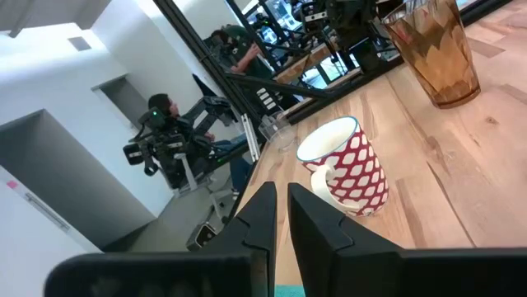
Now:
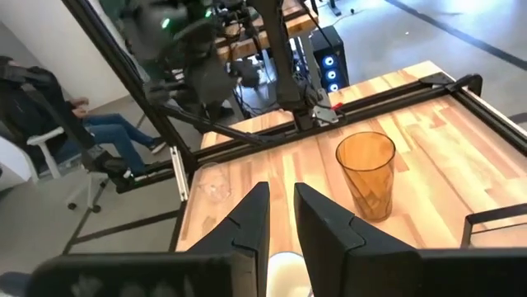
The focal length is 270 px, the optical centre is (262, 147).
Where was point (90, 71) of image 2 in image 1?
hidden
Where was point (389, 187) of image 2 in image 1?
[458, 41]
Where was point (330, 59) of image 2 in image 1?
hidden
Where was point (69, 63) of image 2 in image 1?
hidden
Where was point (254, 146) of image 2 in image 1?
[322, 100]
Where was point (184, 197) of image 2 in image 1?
[255, 158]
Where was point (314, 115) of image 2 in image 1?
[380, 55]
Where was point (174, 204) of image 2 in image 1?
hidden
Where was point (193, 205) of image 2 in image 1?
[263, 160]
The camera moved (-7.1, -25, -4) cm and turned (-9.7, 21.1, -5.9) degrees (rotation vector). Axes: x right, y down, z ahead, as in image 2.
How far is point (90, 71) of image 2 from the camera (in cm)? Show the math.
Match in image 1: hidden, so can't triangulate
Estimated depth ≈ 381.2 cm
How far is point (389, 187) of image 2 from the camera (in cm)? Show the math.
Match in image 1: (458, 41)
Lens distortion: small
Without the rotation = (458, 41) rotated by (9.7, -21.1, 5.9) degrees = (352, 23)
Shift in y = 23 − 187 = -164 px
Pixels from centre = 23 − 147 = -124 px
Depth = (focal length × move down − pixels from centre × move ahead) ÷ shift = (270 × (-25) − (-124) × (-4)) ÷ (-164) = (-6750 − 496) ÷ (-164) = -7246 ÷ (-164) = 44.2 cm
